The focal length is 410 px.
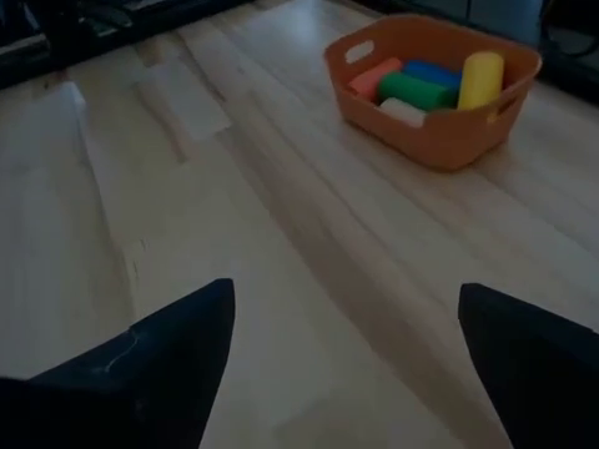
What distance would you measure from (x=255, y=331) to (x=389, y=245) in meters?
0.102

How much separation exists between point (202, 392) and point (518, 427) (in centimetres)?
6.6

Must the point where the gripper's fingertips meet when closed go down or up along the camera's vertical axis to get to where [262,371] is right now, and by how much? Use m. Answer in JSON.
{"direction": "down", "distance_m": 0.060}

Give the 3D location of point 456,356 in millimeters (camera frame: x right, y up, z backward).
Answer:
(81, -68, -207)

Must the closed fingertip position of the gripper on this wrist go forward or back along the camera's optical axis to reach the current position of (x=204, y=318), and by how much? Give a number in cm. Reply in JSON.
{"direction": "back", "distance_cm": 2.4}

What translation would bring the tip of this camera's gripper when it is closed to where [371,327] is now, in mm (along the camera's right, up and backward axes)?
(26, -39, -118)

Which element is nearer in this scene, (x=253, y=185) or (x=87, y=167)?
(x=253, y=185)

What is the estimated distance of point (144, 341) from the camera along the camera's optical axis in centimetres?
7.1

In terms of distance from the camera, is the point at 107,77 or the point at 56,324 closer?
the point at 56,324

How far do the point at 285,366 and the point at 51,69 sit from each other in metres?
0.568

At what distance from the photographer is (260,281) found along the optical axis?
263mm

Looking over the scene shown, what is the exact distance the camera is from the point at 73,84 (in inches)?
20.87

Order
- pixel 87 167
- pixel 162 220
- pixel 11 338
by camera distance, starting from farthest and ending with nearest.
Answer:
pixel 87 167, pixel 162 220, pixel 11 338

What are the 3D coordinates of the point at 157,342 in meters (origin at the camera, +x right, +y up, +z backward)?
(-0.024, -0.020, -0.071)

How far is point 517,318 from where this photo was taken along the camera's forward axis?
7.9 centimetres

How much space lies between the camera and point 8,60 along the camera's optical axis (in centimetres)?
56.8

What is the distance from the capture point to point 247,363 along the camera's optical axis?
0.738 feet

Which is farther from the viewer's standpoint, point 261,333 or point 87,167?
point 87,167

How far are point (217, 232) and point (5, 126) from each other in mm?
355

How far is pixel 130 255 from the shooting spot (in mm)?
299

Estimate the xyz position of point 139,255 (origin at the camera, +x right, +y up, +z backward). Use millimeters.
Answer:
(-116, -22, -298)

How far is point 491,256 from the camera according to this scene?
0.801ft

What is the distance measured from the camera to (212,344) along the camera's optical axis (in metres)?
0.091

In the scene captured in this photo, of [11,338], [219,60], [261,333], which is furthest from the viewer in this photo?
[219,60]

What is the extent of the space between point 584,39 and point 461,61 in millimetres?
2307

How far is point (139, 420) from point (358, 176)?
0.271 m

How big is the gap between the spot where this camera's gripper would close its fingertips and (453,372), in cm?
12.6
